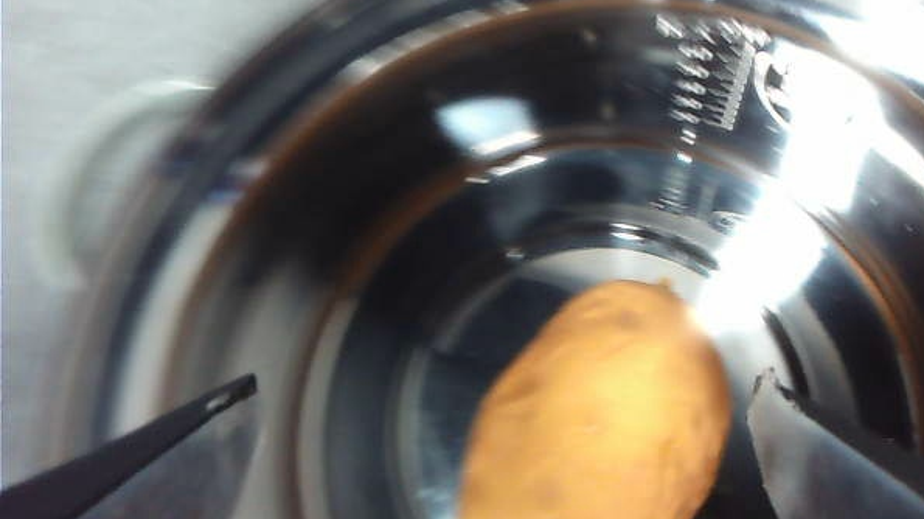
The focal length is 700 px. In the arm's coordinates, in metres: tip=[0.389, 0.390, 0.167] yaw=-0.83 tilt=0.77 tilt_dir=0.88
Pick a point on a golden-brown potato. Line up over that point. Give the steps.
Golden-brown potato: pixel (598, 438)
Where the gripper would land: (526, 423)
Gap right in the picture ≈ 0.017 m
Gap up in the picture ≈ -0.003 m
Picture right, in the arm's axes = (cos(yaw), sin(yaw)) = (cos(-0.83), sin(-0.83)) = (0.675, -0.738)
Picture up, in the arm's axes = (-sin(yaw), cos(yaw)) = (0.738, 0.675)
Move = gap right × picture right + gap up × picture up = 0.017 × (0.675, -0.738) + (-0.003) × (0.738, 0.675) = (0.009, -0.015) m
New position = tip + move = (0.389, 0.390) + (0.009, -0.015) = (0.398, 0.375) m
Length of the move = √(0.009² + (-0.015)²) = 0.017 m
Lined up to begin with (within 0.02 m)? 0.017 < 0.02, so yes
